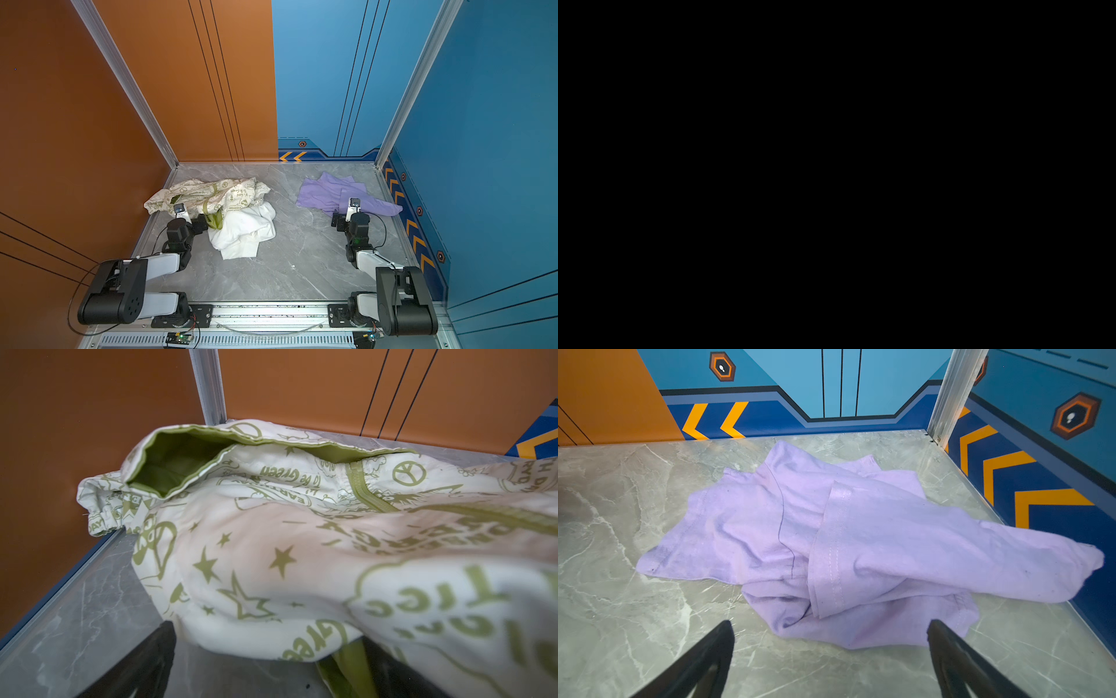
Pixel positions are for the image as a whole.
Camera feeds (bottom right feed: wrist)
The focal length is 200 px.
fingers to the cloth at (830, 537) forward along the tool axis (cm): 9.5
